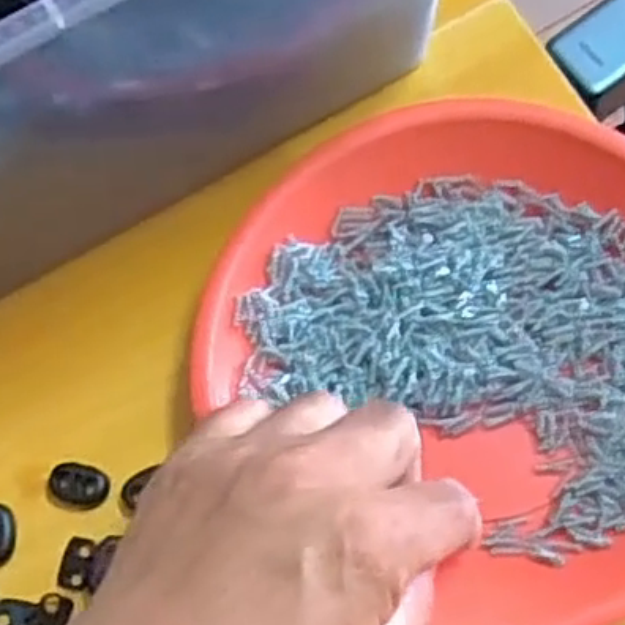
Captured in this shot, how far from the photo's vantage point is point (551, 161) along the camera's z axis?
36.6 cm

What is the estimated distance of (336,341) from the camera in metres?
0.357

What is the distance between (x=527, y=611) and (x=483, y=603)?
15 mm

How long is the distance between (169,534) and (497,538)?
127 mm

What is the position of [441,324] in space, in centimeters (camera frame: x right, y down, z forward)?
(4.7, 0.4, 35.3)

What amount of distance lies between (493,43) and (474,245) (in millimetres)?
99

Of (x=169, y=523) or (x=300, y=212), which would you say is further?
(x=300, y=212)

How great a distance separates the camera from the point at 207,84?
0.342 meters

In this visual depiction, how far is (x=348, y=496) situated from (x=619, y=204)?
0.172m

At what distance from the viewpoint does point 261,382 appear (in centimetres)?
35.2

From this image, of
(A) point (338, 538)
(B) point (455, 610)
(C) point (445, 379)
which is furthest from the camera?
(C) point (445, 379)

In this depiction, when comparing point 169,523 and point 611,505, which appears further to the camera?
point 611,505

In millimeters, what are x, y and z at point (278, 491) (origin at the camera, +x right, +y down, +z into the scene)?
(-9, 47, 252)

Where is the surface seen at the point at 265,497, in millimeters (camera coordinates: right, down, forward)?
(-12, 48, 253)

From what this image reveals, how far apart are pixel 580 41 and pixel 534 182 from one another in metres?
0.326

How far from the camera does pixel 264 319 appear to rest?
14.13 inches

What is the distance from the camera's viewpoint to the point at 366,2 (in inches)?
14.10

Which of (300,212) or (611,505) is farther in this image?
(300,212)

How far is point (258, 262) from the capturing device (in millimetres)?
362

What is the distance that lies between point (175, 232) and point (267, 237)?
57 millimetres

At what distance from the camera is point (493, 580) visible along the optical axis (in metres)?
0.322

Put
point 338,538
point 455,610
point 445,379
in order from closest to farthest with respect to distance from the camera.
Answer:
point 338,538 → point 455,610 → point 445,379

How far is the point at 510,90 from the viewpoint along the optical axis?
404mm
